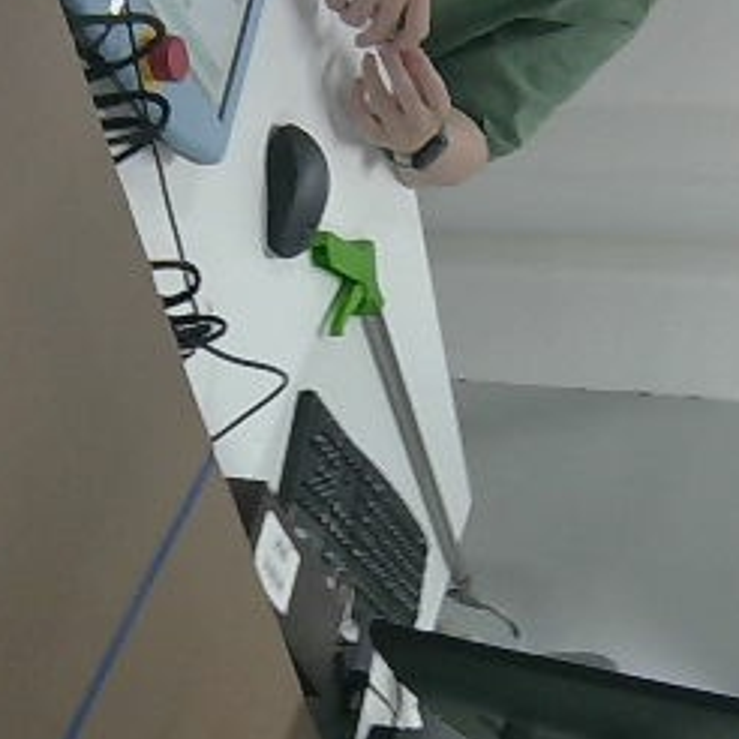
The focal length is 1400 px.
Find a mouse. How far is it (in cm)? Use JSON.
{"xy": [295, 163], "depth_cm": 112.8}
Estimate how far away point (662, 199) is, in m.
2.546
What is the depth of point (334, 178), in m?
1.280
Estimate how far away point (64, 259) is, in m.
0.662
